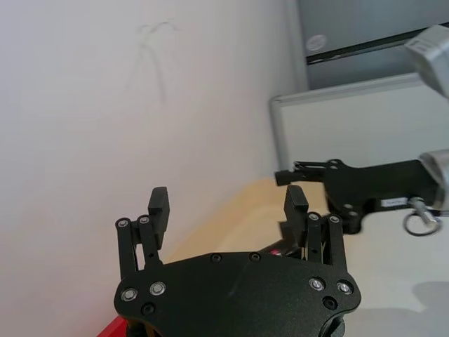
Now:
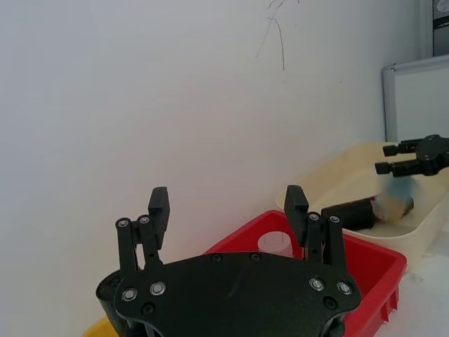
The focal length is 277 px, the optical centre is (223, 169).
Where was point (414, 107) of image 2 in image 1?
[302, 138]
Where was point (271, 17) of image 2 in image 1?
[141, 42]
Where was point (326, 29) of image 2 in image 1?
[210, 59]
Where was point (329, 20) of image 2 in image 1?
[212, 50]
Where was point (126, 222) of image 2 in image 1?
on the gripper
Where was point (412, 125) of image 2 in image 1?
[301, 155]
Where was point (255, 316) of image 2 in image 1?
on the gripper
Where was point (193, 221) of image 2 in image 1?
out of view
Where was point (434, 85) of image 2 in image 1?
[316, 117]
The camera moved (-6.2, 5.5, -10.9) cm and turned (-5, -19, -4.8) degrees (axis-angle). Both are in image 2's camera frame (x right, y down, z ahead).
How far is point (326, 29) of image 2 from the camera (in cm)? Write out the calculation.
Match in image 1: (210, 59)
Lens distortion: small
With the camera's turn undone = (210, 59) rotated by (5, 19, 4.8) degrees = (317, 27)
Disparity in x = 317 − 326 = -9 px, too small to triangulate
Estimated depth ≈ 67.1 cm
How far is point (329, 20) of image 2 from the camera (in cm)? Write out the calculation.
Match in image 1: (212, 50)
Lens distortion: small
With the camera's turn undone = (212, 50) rotated by (5, 19, 4.8) degrees = (320, 17)
Disparity in x = 320 − 329 = -9 px, too small to triangulate
Estimated depth ≈ 67.3 cm
